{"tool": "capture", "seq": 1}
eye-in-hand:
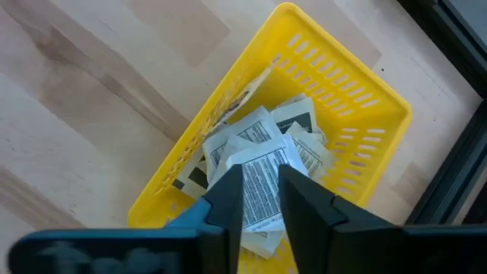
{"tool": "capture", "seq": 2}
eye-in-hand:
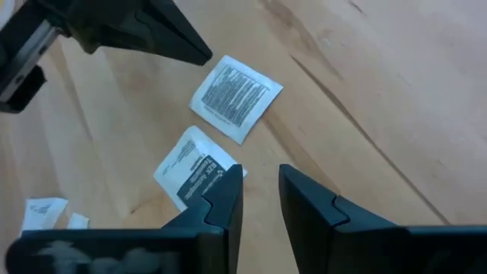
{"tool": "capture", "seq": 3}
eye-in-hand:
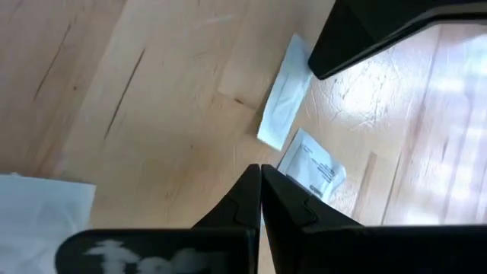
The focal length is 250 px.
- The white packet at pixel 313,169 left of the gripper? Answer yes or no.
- no
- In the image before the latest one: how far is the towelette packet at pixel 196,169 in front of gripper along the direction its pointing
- roughly 6.1 centimeters
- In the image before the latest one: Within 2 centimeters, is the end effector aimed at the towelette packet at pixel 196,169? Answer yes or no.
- no
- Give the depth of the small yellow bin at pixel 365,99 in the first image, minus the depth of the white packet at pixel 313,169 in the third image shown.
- 2.4 centimeters
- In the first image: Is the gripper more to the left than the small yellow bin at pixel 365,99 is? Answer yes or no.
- yes
